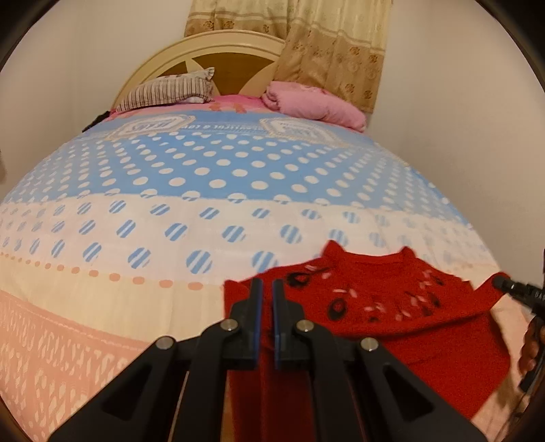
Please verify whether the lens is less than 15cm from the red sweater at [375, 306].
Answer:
No.
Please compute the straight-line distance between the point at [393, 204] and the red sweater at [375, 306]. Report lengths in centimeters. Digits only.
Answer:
28.6
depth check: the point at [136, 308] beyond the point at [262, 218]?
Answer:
No.
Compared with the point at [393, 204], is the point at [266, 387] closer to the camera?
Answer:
Yes.
